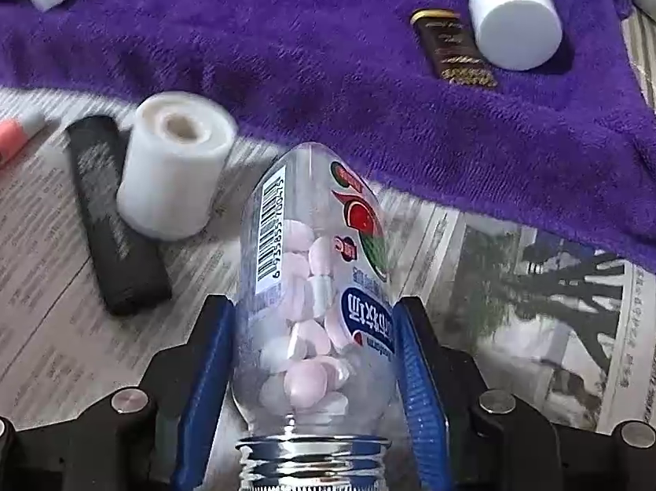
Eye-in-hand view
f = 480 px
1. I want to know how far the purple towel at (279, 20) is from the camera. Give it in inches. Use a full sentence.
Relative to the camera, the purple towel at (279, 20) sits at a depth of 8.1 in.
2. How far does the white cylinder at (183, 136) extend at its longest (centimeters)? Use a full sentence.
The real-world length of the white cylinder at (183, 136) comes to approximately 4.2 cm.
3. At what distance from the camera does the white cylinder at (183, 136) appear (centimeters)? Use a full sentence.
The white cylinder at (183, 136) appears at a camera distance of 13.1 cm.
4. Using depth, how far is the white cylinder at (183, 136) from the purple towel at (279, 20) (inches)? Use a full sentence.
The direct distance between the white cylinder at (183, 136) and the purple towel at (279, 20) works out to 3.9 in.
